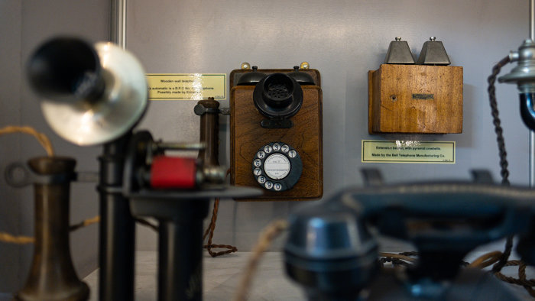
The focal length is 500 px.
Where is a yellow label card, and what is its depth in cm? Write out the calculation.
Position in the image: (408, 151)
Opposite edges: (362, 150), (455, 153)
Apparent size = √((455 - 362)² + (153 - 150)²) = 93 px
Actual size ≈ 19.2 cm
Distance = focal length · actual size / apparent size = 500 · 19.2 / 93 = 103.2 cm
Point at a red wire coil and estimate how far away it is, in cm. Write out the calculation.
Position in the image: (173, 172)
Opposite edges: (150, 172), (196, 173)
Apparent size = √((196 - 150)² + (173 - 172)²) = 46 px
Actual size ≈ 5.2 cm
Distance = focal length · actual size / apparent size = 500 · 5.2 / 46 = 56.5 cm
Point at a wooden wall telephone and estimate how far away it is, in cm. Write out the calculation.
Position in the image: (277, 132)
Opposite edges: (268, 69), (285, 199)
Apparent size = √((285 - 268)² + (199 - 69)²) = 131 px
Actual size ≈ 24.1 cm
Distance = focal length · actual size / apparent size = 500 · 24.1 / 131 = 92.0 cm
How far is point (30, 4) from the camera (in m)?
0.757
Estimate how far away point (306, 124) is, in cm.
91.6
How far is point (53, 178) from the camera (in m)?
0.603
